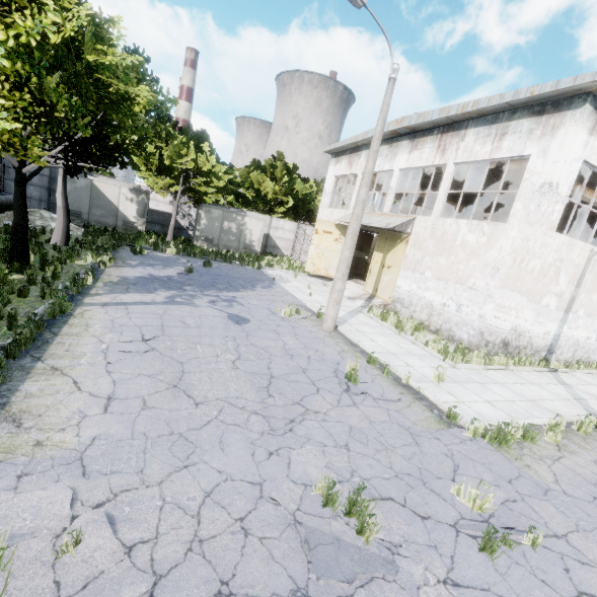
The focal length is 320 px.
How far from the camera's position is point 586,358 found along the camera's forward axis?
51.5 feet

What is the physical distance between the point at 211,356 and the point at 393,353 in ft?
21.0

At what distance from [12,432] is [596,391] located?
55.7ft

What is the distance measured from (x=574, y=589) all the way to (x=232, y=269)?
61.0 ft

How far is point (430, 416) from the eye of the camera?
7.36 meters

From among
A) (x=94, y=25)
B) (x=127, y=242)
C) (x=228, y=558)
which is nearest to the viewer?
(x=228, y=558)

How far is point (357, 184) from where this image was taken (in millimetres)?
23084

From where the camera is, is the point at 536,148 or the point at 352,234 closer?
the point at 352,234

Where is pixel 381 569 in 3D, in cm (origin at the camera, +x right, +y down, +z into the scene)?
(91, 295, 353)

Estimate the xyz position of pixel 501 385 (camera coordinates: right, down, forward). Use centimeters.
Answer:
(657, 282, 1046)

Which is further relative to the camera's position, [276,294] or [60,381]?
[276,294]

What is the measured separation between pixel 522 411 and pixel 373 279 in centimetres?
1213

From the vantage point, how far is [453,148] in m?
15.7

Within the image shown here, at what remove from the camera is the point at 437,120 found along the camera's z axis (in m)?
16.2

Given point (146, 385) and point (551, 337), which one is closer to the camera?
point (146, 385)

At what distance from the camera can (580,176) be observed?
19.3 metres

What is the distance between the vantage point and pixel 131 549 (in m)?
3.23

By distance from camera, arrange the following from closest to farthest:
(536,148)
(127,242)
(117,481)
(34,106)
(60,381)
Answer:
1. (117,481)
2. (60,381)
3. (34,106)
4. (536,148)
5. (127,242)

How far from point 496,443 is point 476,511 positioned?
2571mm

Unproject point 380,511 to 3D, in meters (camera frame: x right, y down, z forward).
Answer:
(1.12, 2.89, 4.40)

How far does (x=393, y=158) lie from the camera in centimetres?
1973

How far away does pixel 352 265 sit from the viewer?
30.7 m

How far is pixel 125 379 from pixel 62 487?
2.57 m
